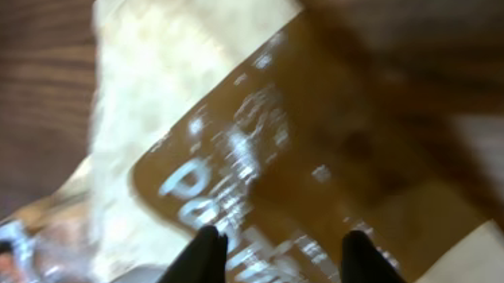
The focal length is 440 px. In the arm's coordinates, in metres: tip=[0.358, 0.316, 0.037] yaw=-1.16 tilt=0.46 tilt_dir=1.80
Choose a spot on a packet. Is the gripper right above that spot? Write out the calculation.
Packet: pixel (243, 144)
Spot straight below the gripper: (322, 213)
Error right in the image ≈ -0.021 m
Error up in the image ≈ 0.015 m
Image right, in the arm's axes = (cos(yaw), sin(yaw)) = (cos(-1.16), sin(-1.16)) = (0.399, -0.917)
Image up, in the arm's axes = (-sin(yaw), cos(yaw)) = (0.917, 0.399)
Move = error right × image right + error up × image up = -0.021 × (0.399, -0.917) + 0.015 × (0.917, 0.399) = (0.005, 0.025) m
Target = tip + move = (0.358, 0.316) + (0.005, 0.025) = (0.363, 0.341) m
Length of the move = √(0.005² + 0.025²) = 0.025 m
Lined up (within 0.02 m)? 0.025 ≥ 0.02, so no
